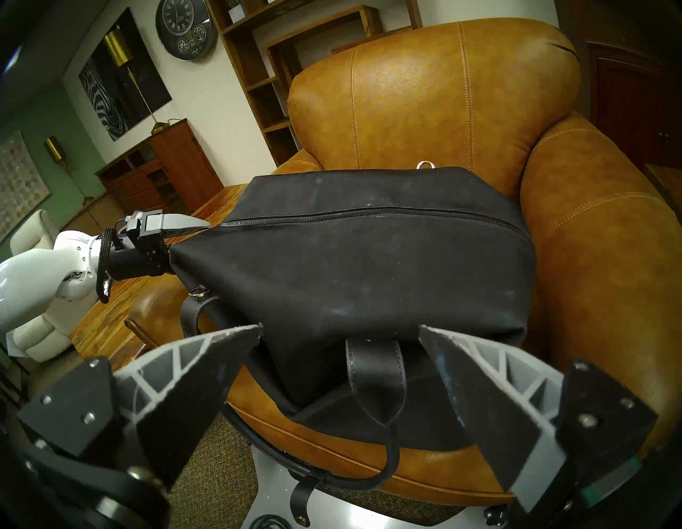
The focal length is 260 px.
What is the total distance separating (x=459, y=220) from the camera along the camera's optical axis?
0.200 metres

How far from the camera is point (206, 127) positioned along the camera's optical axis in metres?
2.180

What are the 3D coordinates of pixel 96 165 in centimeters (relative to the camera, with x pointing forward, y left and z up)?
(298.6, 333.2, 129.0)

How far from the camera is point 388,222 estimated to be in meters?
0.211

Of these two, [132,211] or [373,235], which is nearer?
[373,235]

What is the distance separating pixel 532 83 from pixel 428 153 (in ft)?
0.935

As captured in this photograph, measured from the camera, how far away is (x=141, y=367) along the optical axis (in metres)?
0.066

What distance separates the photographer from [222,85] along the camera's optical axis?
183.8 cm

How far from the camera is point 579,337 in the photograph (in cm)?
25.0

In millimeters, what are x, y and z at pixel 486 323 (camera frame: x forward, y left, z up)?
(140, -84, -36)

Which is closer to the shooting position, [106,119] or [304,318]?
[304,318]

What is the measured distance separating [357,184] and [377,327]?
157mm

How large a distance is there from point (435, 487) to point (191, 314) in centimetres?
36.1

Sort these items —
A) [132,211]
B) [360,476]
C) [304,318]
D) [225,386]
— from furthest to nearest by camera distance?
[132,211] → [360,476] → [304,318] → [225,386]

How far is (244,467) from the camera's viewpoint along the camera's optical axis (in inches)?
28.04

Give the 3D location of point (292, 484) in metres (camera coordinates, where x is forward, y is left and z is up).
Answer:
(0.633, 0.125, -0.626)

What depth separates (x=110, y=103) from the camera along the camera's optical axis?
233.9 cm

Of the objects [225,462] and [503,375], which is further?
[225,462]

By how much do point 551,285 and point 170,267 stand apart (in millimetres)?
574

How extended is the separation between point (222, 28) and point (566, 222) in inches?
76.23

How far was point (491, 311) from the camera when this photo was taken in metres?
0.142

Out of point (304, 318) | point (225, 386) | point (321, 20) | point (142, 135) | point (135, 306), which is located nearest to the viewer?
point (225, 386)

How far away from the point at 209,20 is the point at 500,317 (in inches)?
92.49
